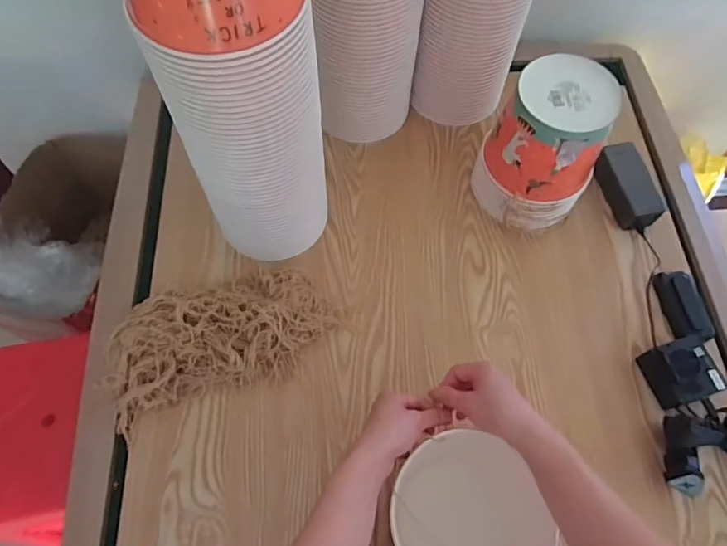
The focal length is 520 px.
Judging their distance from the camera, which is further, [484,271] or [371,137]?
[371,137]

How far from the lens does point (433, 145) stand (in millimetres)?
872

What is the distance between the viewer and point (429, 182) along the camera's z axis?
83.7 cm

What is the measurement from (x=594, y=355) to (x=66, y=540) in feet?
2.343

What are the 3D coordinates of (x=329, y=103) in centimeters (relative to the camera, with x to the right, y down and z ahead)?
(-5.4, -27.0, 82.5)

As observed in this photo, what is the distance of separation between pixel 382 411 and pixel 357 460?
59mm

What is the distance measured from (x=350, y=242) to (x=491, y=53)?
36.2 cm

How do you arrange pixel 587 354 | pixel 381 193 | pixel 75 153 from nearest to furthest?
pixel 587 354 → pixel 381 193 → pixel 75 153

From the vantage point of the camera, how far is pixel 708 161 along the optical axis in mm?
1181

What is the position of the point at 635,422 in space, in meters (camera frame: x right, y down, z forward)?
(0.359, 0.197, 0.685)

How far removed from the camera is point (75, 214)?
1.216 meters

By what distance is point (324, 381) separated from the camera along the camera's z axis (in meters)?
0.696

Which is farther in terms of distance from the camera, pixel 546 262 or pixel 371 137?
pixel 371 137

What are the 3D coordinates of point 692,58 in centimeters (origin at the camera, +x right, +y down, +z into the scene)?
(81.9, -53.3, 129.2)

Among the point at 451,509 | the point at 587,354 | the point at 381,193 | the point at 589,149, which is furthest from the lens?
the point at 381,193

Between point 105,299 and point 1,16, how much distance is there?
2.437 feet

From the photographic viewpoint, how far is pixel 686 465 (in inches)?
24.28

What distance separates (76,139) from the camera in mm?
1178

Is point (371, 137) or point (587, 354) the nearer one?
point (587, 354)

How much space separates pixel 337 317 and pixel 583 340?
346 mm

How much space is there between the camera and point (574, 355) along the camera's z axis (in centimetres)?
71.8

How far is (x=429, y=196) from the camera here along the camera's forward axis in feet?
2.710

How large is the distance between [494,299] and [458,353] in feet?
0.332
